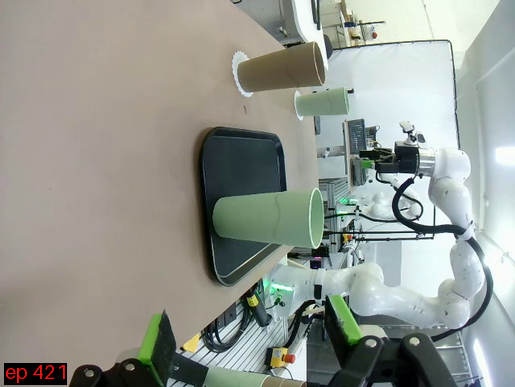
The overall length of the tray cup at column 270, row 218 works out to 17.4 cm.
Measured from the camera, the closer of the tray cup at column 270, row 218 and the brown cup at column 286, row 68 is the tray cup.
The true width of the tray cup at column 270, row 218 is 7.2 cm.
